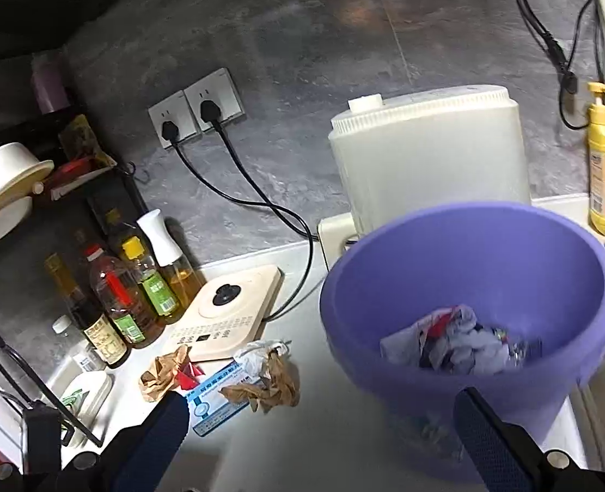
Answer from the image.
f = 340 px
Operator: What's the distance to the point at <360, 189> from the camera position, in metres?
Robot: I'd estimate 0.315 metres.
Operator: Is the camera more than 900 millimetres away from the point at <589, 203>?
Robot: No.
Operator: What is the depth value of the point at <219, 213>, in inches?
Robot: It's 24.5 inches away.
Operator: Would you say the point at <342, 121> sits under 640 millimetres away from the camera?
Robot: Yes.
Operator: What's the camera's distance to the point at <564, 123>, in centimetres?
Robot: That's 34.9 centimetres.
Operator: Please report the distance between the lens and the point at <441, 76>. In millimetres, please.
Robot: I'd say 420 millimetres.
